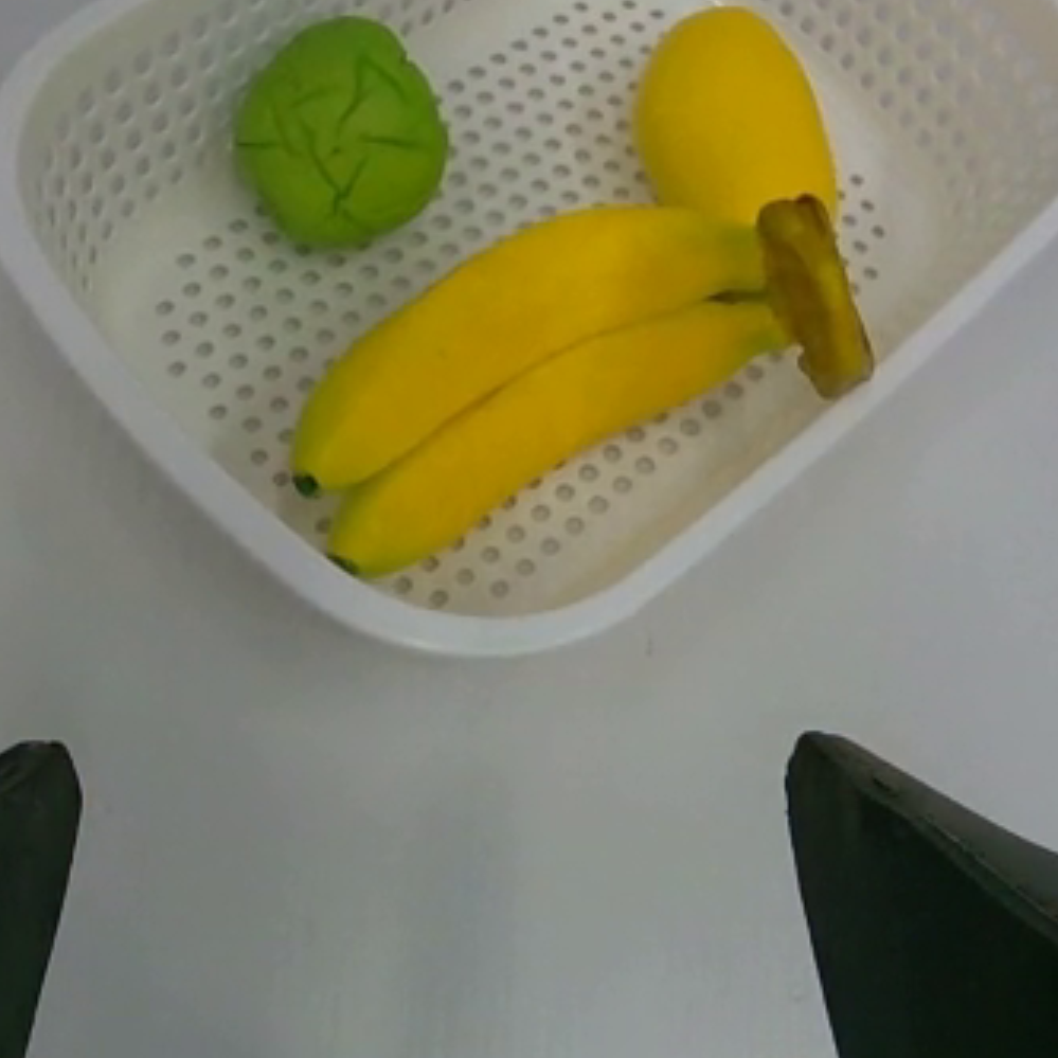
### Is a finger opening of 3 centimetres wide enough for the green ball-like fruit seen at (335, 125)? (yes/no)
no

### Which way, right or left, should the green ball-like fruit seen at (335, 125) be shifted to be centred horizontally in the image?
right

